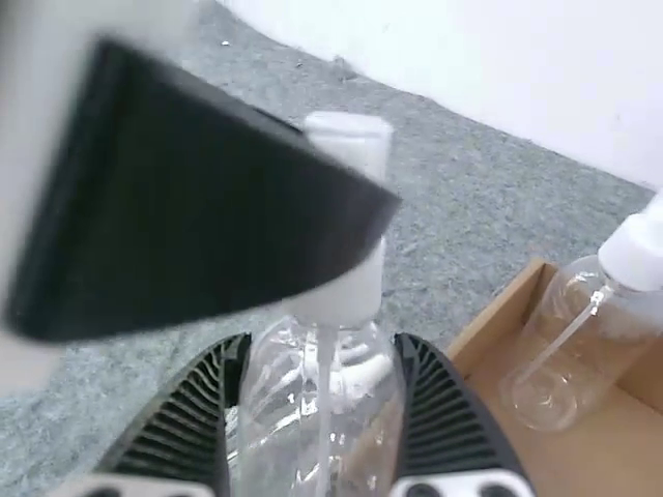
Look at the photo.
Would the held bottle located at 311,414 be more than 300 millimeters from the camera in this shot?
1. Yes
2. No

2

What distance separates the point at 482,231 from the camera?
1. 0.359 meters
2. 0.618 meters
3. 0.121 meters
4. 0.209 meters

1

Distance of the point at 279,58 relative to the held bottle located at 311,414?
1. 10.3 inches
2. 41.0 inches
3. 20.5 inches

3

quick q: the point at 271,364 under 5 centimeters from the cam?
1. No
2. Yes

1

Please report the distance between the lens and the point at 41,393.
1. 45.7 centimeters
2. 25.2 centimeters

2

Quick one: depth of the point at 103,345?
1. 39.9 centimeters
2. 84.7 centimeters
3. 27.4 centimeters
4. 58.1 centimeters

3

